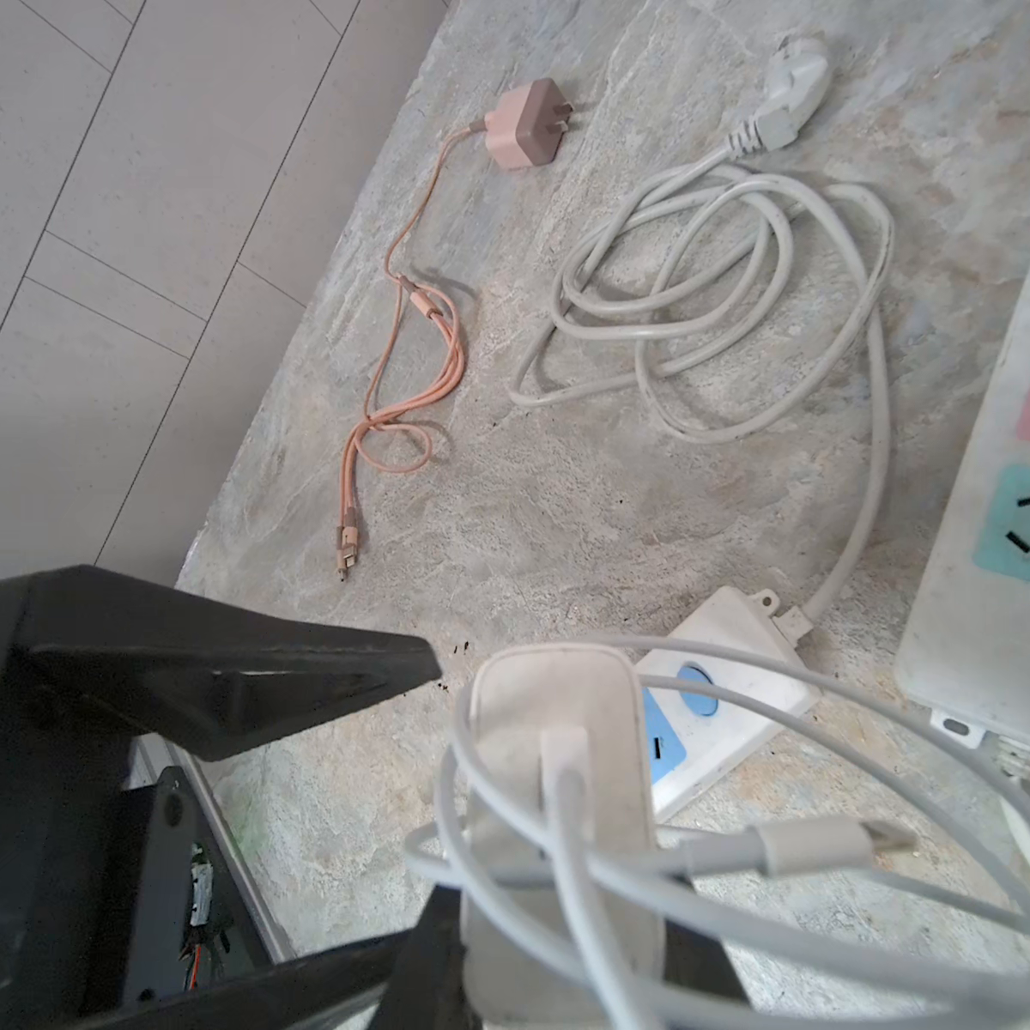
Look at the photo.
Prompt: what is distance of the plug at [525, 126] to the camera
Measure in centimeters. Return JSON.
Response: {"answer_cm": 37.8}

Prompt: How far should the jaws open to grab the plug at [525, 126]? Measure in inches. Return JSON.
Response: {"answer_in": 2.3}

